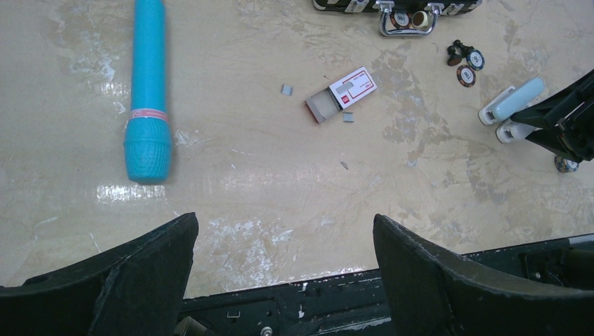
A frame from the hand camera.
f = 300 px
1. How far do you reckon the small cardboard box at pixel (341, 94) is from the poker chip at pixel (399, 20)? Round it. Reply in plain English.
They're about 7 inches apart.
